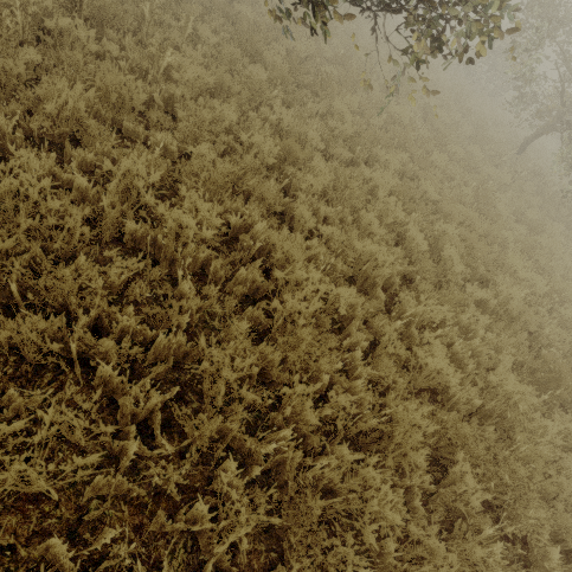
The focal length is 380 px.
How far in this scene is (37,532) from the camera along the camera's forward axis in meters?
2.34

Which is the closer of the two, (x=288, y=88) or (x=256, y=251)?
(x=256, y=251)

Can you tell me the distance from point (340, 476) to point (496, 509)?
6.99 feet

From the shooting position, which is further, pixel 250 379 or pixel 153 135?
pixel 153 135

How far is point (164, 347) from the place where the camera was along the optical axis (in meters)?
3.18

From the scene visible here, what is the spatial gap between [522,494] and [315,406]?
2302 mm

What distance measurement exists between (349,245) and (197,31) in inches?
248

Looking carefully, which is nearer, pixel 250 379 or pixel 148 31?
pixel 250 379

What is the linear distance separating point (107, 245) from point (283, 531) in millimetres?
2974

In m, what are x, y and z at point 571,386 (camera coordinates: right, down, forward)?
(3.90, 1.37, 5.04)

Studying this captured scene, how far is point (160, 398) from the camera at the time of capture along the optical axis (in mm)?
2751

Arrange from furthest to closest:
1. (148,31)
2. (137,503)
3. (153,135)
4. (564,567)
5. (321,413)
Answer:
(148,31), (153,135), (564,567), (321,413), (137,503)

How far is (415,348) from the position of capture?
14.6 ft

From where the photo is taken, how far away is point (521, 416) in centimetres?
419

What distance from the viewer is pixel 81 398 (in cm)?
287

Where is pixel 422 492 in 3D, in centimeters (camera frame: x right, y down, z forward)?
(121, 182, 335)

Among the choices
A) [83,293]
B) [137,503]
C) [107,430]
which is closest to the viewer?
[107,430]

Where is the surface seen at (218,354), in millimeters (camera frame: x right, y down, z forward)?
(-482, 492, 2783)

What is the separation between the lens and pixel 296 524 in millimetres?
2715

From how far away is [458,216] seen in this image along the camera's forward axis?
773cm

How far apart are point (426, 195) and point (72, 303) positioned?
263 inches

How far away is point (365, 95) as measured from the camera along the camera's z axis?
33.7ft

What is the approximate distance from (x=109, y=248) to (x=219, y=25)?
23.7 feet
